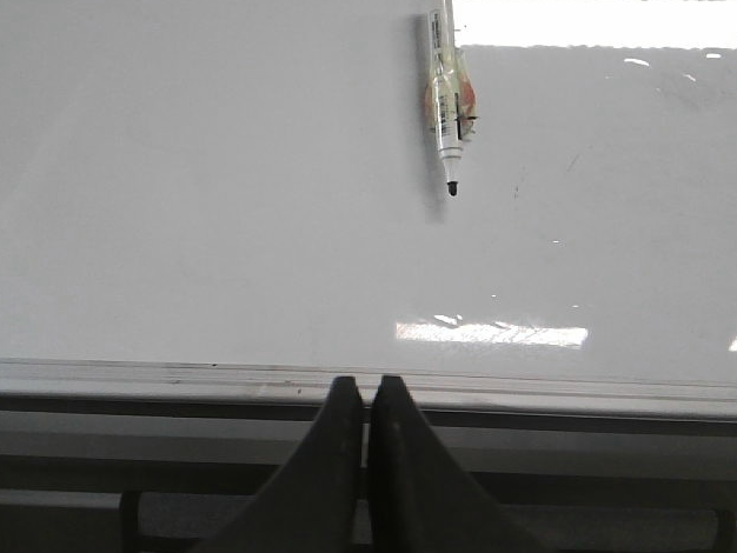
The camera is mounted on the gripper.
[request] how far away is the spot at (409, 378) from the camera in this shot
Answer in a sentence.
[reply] It's about 0.324 m away.
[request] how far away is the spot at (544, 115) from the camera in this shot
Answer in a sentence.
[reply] It's about 0.350 m away.
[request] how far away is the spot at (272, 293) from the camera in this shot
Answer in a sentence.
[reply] It's about 0.328 m away.
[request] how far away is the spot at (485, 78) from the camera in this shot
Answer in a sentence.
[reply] It's about 0.353 m away.
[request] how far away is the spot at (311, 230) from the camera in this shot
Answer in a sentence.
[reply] It's about 0.335 m away.
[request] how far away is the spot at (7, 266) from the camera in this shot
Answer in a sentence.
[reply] It's about 0.328 m away.
